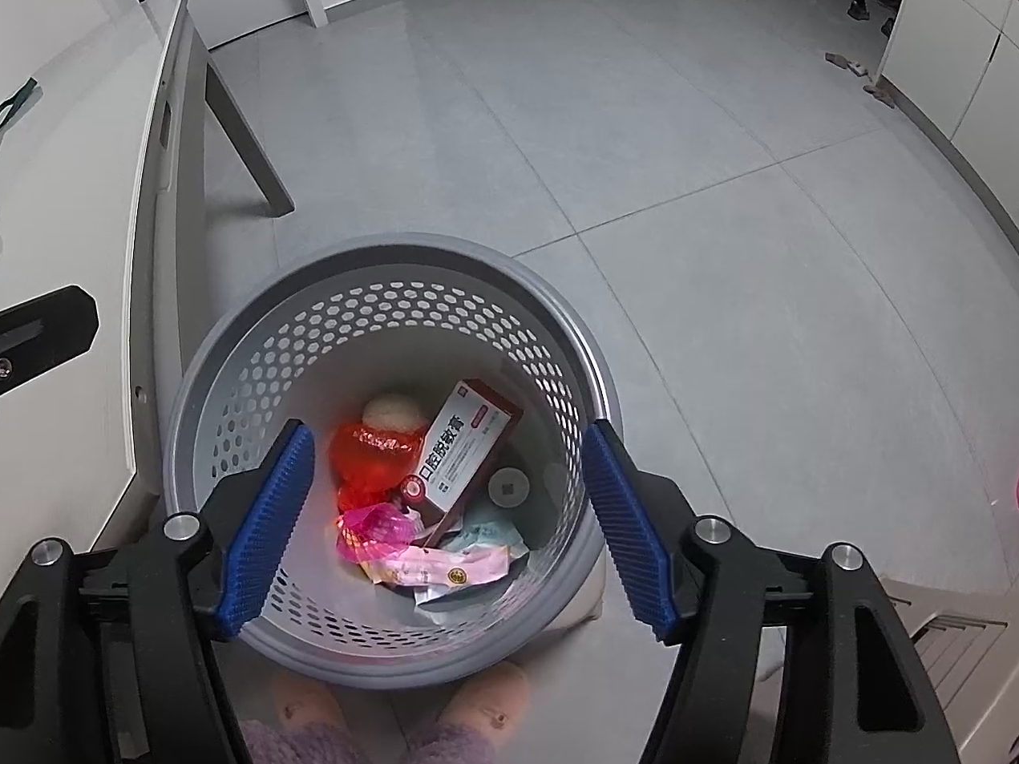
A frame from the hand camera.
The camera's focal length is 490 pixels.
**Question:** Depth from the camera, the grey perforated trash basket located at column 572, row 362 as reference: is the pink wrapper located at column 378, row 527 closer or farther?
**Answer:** Farther.

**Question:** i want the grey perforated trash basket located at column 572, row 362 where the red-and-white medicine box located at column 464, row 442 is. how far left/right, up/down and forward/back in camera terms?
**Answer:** 5.3cm left / 7.5cm down / 12.4cm forward.

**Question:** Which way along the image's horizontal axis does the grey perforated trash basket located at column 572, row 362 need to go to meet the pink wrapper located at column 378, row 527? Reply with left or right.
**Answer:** Left.

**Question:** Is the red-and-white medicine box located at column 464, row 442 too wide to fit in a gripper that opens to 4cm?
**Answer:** Yes.

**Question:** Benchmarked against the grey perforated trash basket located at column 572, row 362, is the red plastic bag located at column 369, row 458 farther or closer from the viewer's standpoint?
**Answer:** Farther.

